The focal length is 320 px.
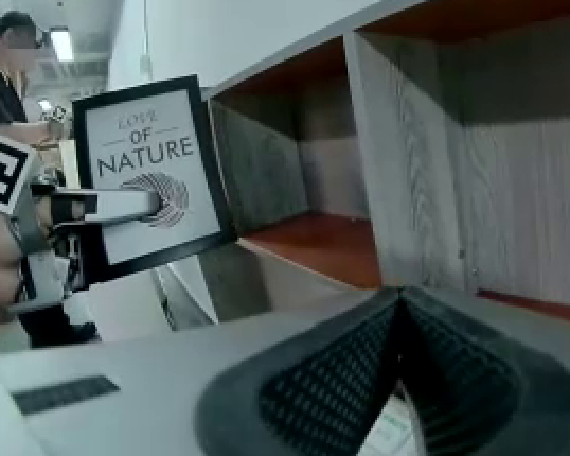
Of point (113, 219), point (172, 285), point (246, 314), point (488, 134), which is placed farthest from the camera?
point (172, 285)

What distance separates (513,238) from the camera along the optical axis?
262 mm

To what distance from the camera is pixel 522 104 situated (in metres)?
0.205

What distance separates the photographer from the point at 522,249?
258mm

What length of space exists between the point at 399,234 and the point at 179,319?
200.5 centimetres

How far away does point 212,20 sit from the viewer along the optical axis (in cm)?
71.3

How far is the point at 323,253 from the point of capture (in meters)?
0.377

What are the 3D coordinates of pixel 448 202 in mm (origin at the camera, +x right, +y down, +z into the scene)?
(146, -17, 268)

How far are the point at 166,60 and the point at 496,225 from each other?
1.338 m

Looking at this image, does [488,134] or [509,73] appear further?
[488,134]

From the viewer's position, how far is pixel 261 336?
0.091m

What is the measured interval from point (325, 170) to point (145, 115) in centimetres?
25.9

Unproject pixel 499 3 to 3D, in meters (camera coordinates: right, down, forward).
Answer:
(0.122, -0.130, 0.127)

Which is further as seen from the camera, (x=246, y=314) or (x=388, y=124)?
(x=246, y=314)

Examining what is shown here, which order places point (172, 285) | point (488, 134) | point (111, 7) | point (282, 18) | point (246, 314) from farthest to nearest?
point (111, 7)
point (172, 285)
point (246, 314)
point (282, 18)
point (488, 134)

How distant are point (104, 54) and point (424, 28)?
475.4 cm

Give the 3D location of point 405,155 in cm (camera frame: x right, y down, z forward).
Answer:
(9.0, -5.2, 22.8)

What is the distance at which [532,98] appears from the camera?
7.65 inches

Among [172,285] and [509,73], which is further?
[172,285]

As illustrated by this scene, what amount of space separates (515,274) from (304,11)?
45.0cm

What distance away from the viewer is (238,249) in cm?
84.7

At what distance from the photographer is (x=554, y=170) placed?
0.204 m

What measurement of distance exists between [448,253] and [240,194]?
0.317m
